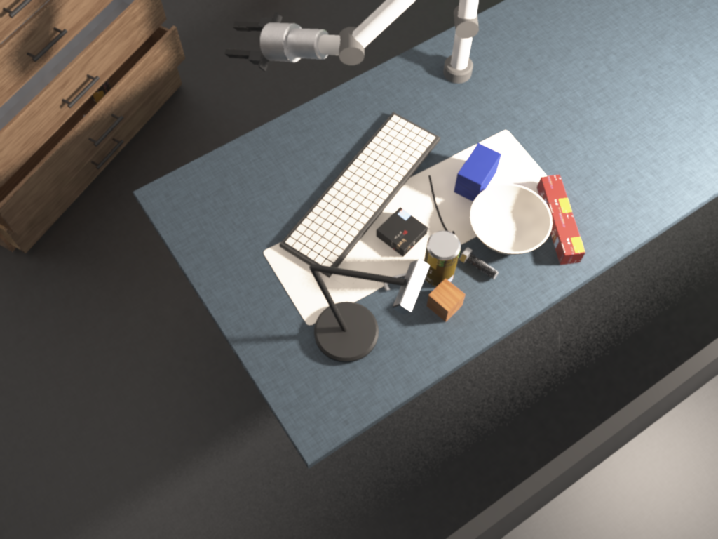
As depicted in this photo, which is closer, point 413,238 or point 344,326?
point 344,326

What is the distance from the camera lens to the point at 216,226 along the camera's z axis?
1620 millimetres

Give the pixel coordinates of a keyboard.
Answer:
[360,193]

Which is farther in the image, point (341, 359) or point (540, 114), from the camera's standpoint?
point (540, 114)

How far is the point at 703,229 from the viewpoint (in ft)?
7.618

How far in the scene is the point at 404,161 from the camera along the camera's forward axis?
167.9 cm

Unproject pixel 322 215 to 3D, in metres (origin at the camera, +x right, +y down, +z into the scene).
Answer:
(-0.079, -0.117, 1.612)

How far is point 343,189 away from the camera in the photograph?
1643mm

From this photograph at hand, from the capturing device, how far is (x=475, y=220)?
5.223 feet

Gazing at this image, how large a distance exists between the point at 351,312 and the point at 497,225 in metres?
0.378

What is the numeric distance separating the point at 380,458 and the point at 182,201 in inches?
33.76

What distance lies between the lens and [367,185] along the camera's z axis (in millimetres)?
1648

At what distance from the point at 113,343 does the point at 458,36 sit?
1265mm

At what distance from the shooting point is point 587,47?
1865 mm

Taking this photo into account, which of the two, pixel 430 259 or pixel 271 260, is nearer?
pixel 430 259

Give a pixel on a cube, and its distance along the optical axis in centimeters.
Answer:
(445, 300), 148.2 centimeters

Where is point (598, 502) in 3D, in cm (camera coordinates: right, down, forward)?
(61.7, 60.1, 193.7)

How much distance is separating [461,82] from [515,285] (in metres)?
0.547

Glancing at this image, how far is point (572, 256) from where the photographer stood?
5.077ft
